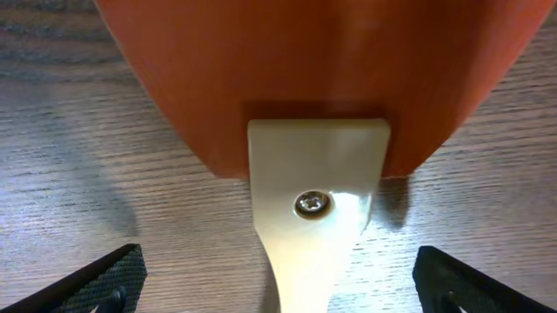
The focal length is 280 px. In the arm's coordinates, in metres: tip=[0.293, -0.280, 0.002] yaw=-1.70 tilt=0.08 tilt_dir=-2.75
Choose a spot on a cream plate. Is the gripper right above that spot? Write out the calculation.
Cream plate: at (318, 235)
Going straight down, the gripper lands at: (275, 259)
Gap right in the image ≈ 0.013 m
Gap up in the image ≈ 0.014 m
Image right, in the arm's axes = (cos(yaw), sin(yaw)) = (cos(-1.70), sin(-1.70)) = (-0.129, -0.992)
Image up, in the arm's axes = (-sin(yaw), cos(yaw)) = (0.992, -0.129)
Move = gap right × image right + gap up × image up = 0.013 × (-0.129, -0.992) + 0.014 × (0.992, -0.129) = (0.012, -0.015) m
New position = tip + move = (0.293, -0.280) + (0.012, -0.015) = (0.305, -0.295) m
Length of the move = √(0.012² + (-0.015)²) = 0.019 m
Lined up (within 0.02 m)? 0.019 < 0.02, so yes
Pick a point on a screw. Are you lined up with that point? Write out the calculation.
Screw: at (312, 203)
Going straight down, the gripper lands at: (275, 259)
Gap right in the image ≈ 0.011 m
Gap up in the image ≈ 0.026 m
Image right, in the arm's axes = (cos(yaw), sin(yaw)) = (cos(-1.70), sin(-1.70)) = (-0.129, -0.992)
Image up, in the arm's axes = (-sin(yaw), cos(yaw)) = (0.992, -0.129)
Move = gap right × image right + gap up × image up = 0.011 × (-0.129, -0.992) + 0.026 × (0.992, -0.129) = (0.024, -0.014) m
New position = tip + move = (0.293, -0.280) + (0.024, -0.014) = (0.317, -0.294) m
Length of the move = √(0.024² + (-0.014)²) = 0.028 m
Lined up (within 0.02 m)? 0.028 ≥ 0.02, so no
